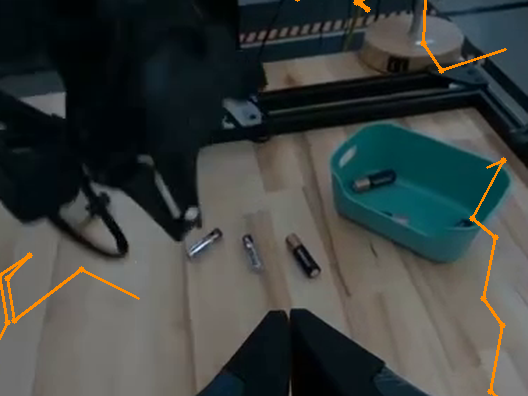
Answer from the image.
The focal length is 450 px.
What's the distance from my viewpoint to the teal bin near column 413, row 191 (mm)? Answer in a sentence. From the look of it, the teal bin near column 413, row 191 is 488 millimeters from the camera.
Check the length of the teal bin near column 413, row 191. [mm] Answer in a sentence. Tip to tip, the teal bin near column 413, row 191 measures about 163 millimeters.
